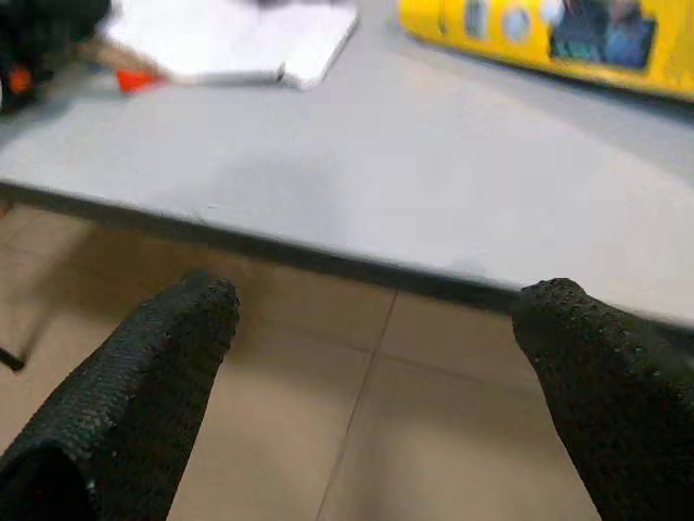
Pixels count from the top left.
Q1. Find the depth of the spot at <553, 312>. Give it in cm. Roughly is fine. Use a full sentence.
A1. The distance from the camera to the spot at <553, 312> is 8cm.

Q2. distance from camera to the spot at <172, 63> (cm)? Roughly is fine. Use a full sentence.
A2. The distance from the camera to the spot at <172, 63> is 24cm.

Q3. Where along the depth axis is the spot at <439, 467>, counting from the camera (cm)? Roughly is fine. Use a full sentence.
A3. The distance from the camera to the spot at <439, 467> is 78cm.

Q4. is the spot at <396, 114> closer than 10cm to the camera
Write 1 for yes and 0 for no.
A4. 0

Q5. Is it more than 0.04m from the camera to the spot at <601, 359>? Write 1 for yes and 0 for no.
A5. 1

